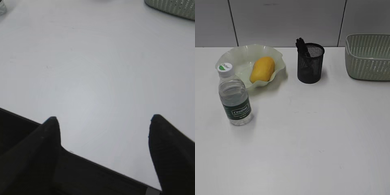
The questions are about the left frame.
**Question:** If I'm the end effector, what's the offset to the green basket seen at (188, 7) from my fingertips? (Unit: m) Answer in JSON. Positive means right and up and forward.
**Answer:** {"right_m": 0.18, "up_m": 0.06, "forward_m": 0.35}

